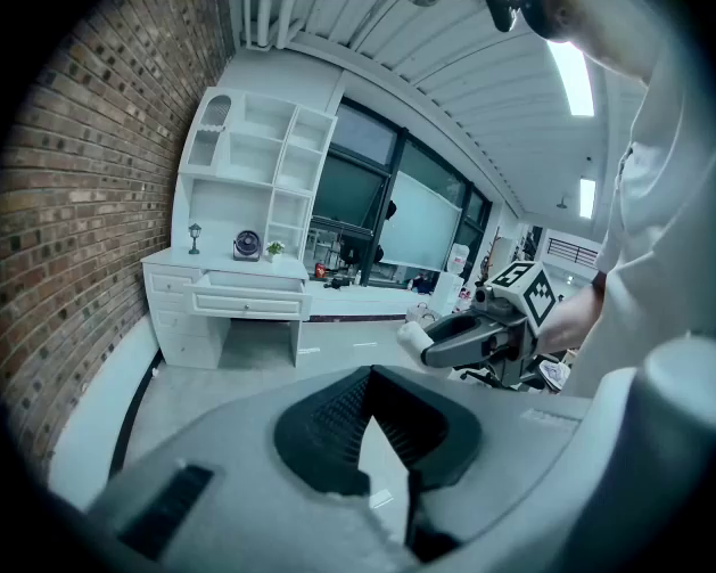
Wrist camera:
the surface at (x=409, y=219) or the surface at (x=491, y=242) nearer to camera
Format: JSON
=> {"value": "surface at (x=409, y=219)"}
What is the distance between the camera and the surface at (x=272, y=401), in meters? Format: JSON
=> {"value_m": 0.06}
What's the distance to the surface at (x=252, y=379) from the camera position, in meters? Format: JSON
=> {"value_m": 1.03}
